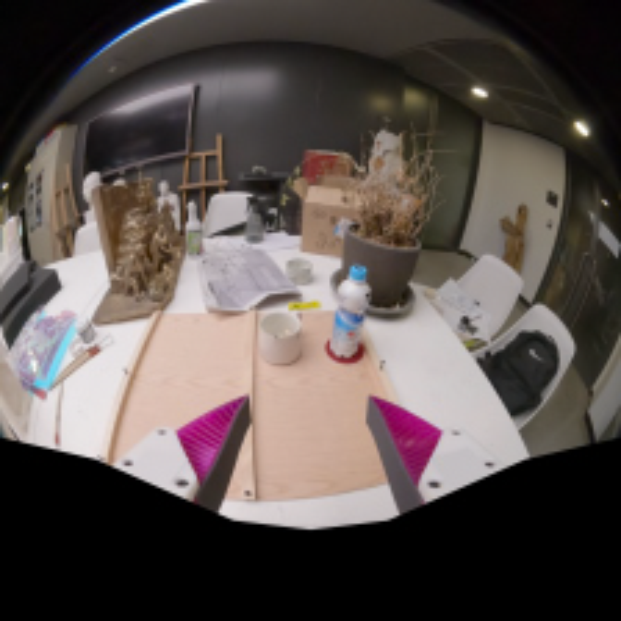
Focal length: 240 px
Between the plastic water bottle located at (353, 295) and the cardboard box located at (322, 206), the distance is 22.0 inches.
